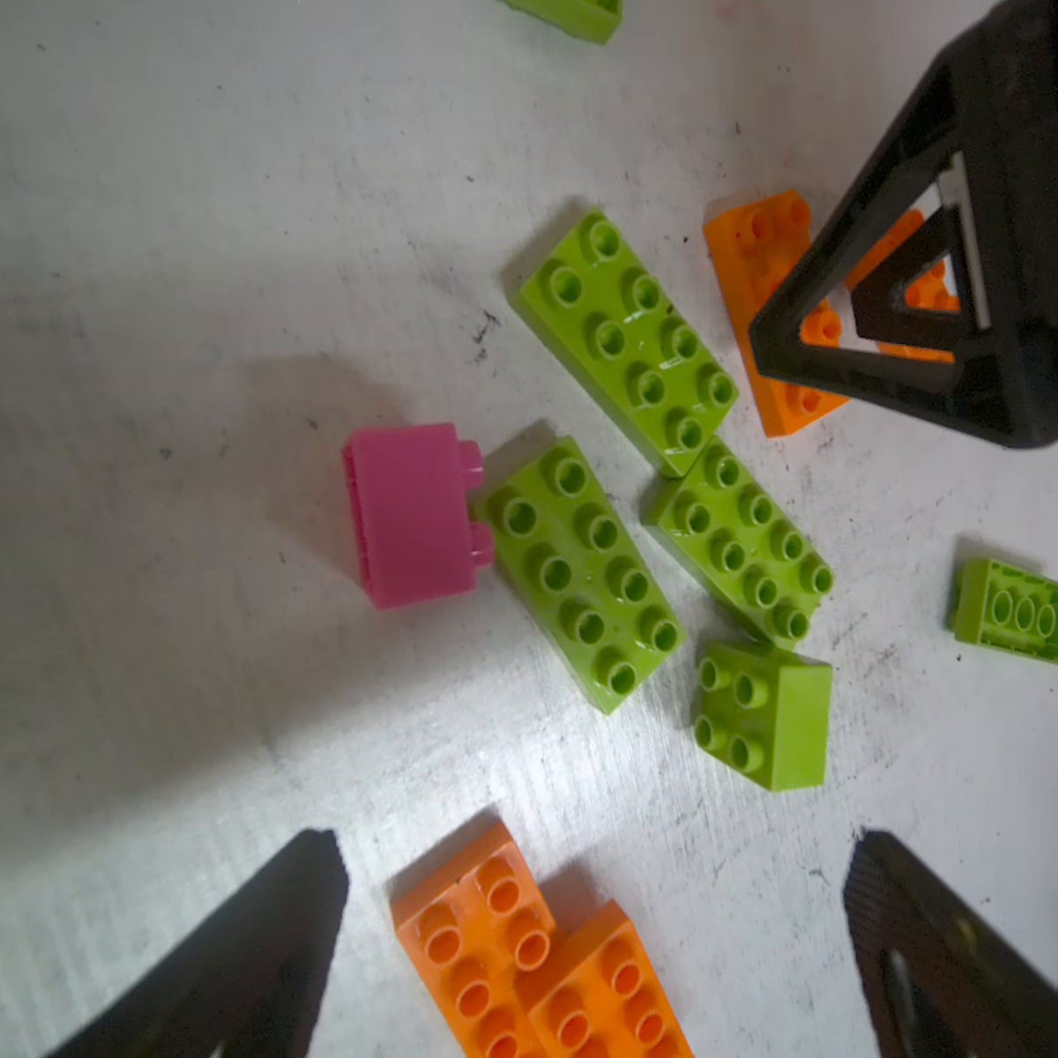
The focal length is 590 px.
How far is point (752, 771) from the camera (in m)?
0.157
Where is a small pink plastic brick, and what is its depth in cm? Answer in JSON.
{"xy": [414, 468], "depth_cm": 11.1}
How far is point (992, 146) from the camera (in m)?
0.110
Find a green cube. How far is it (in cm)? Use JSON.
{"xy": [596, 306], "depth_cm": 15.0}
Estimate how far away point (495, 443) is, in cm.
14.9
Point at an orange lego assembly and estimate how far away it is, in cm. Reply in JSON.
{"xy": [473, 923], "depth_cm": 14.1}
